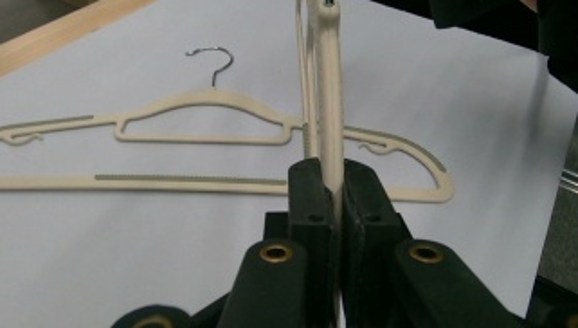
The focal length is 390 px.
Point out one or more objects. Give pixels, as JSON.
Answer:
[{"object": "cream hangers", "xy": [177, 139]}]

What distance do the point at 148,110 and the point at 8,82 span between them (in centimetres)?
15.4

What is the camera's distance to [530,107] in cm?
38.8

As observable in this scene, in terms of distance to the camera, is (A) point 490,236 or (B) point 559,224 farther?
(B) point 559,224

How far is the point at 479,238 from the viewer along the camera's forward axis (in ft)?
0.93

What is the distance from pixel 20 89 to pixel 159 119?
14.8cm

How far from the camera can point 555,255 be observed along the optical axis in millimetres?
1020

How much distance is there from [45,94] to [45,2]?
1.72m

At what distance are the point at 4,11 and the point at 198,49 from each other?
5.726 feet

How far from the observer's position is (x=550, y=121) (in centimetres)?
37.5

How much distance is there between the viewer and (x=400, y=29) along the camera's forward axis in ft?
1.58

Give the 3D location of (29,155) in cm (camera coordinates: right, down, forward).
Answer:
(-21.6, -0.7, 32.3)

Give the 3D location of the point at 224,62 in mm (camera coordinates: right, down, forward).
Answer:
(-70, -110, 424)

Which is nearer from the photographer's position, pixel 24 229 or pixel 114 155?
pixel 24 229

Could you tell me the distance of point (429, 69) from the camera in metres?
0.43

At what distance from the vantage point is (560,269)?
3.256 feet

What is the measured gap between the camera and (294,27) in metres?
0.48

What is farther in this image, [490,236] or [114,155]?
[114,155]
